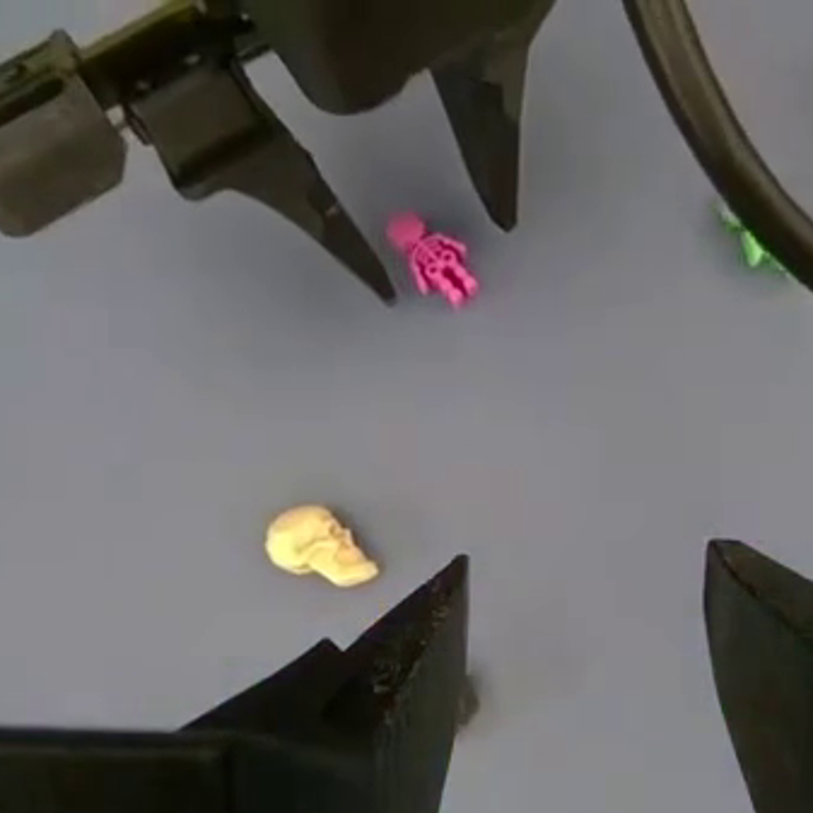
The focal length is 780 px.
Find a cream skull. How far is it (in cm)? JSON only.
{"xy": [310, 544], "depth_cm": 23.1}
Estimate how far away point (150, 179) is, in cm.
26.7
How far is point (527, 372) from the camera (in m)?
0.25
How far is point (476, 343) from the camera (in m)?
0.25
